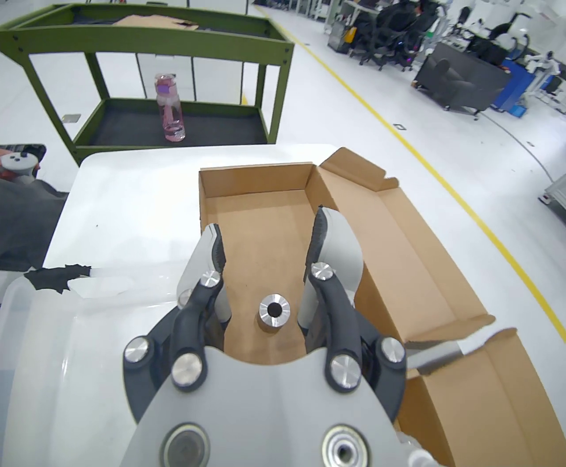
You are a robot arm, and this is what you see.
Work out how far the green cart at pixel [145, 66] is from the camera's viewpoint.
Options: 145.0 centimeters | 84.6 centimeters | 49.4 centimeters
145.0 centimeters
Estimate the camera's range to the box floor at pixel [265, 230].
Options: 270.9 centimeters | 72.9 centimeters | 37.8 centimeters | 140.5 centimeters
37.8 centimeters
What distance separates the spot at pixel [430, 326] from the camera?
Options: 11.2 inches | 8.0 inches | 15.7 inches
11.2 inches
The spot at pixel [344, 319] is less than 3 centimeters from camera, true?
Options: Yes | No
No
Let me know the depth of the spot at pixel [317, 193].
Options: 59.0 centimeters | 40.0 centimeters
40.0 centimeters
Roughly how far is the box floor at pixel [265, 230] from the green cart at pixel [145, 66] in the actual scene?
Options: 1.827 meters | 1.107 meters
1.827 meters
